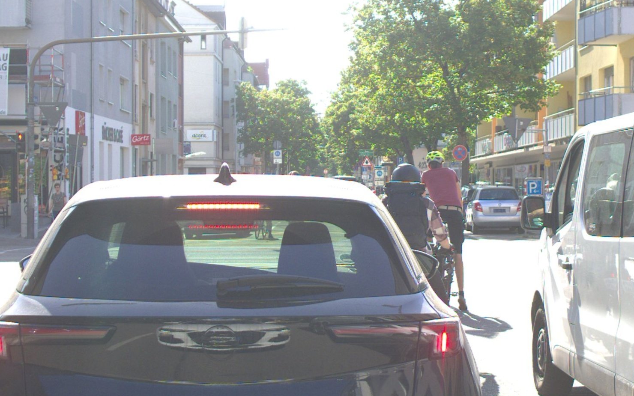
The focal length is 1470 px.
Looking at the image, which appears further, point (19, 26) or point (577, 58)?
point (577, 58)

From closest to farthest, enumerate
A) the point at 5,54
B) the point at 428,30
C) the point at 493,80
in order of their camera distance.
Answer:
the point at 5,54 → the point at 428,30 → the point at 493,80

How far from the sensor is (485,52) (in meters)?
52.1

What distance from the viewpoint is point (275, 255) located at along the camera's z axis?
15.6 ft

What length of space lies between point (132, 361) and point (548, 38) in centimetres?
5426

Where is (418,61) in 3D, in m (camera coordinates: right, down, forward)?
(3.77, -5.04, 54.61)

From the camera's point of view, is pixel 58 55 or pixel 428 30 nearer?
pixel 58 55

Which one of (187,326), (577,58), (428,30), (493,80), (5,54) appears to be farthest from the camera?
(577,58)

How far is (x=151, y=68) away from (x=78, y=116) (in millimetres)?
19399

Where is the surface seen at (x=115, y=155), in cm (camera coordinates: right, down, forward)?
(-757, -160, 5517)

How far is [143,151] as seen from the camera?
205 ft

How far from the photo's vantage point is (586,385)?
1034cm

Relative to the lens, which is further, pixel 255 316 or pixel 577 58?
pixel 577 58

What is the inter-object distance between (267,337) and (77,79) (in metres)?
43.0

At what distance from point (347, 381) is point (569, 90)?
55.4m

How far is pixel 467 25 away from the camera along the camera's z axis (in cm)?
5213

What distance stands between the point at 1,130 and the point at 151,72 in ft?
64.7

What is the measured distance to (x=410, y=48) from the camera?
180 feet

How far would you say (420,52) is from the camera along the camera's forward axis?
55.0 m

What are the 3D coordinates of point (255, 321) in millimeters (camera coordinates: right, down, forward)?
(-190, 382, 4570)

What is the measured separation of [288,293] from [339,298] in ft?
0.71

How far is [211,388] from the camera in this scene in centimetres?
452

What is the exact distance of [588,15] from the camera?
59.4 meters
